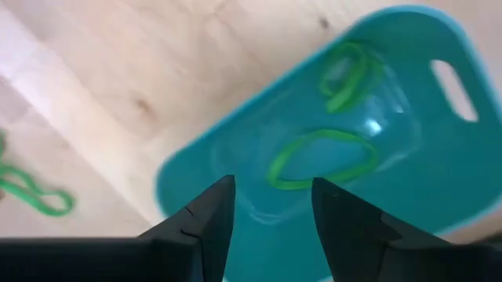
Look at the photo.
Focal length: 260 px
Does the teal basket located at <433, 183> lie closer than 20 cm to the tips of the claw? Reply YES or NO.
YES
